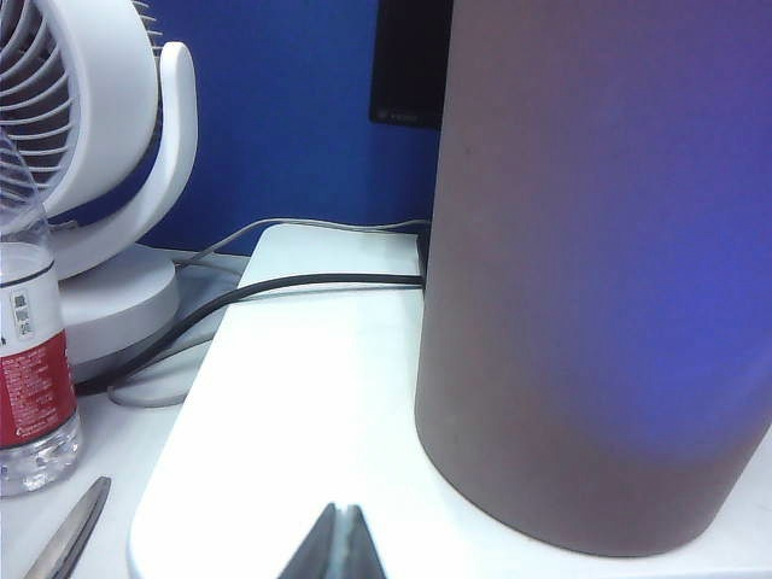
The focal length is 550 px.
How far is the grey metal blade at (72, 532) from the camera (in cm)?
29.2
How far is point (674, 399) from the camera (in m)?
0.21
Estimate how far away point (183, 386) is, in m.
0.41
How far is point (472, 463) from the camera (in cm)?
24.5
